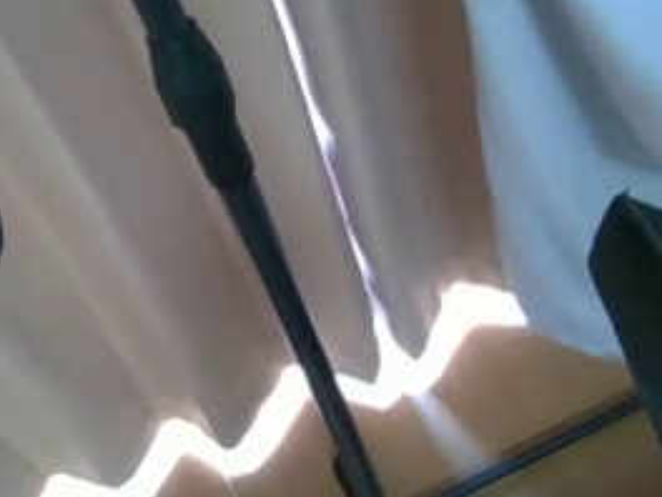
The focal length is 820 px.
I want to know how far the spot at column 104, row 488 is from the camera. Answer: 103.1 cm
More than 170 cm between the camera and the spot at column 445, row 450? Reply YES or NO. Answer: NO
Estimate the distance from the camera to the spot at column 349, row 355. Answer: 97.4 cm
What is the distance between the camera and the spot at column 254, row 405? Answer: 100.9 cm
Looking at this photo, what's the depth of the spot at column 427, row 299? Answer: 95.6 cm
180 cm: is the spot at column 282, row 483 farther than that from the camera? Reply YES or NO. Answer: NO
